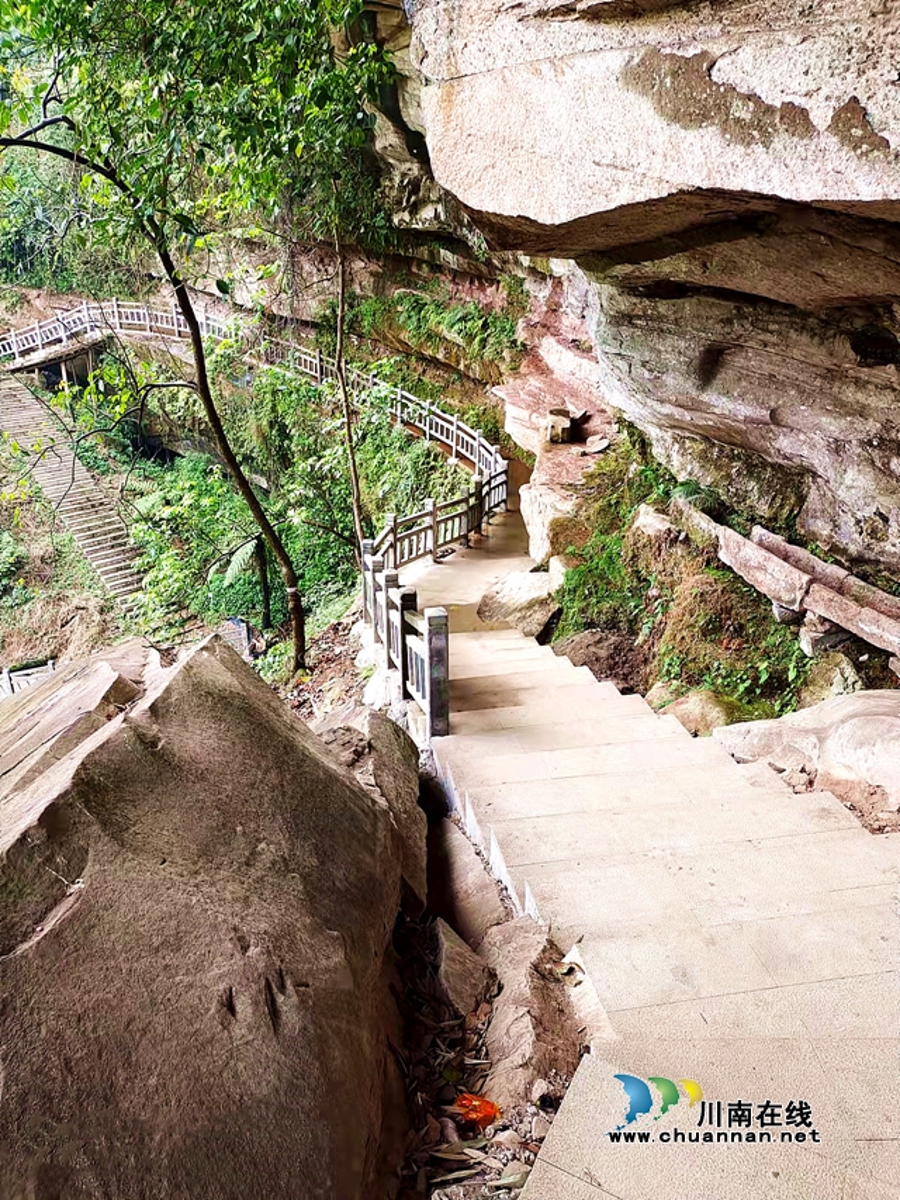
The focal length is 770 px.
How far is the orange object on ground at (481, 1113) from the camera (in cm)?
272.9
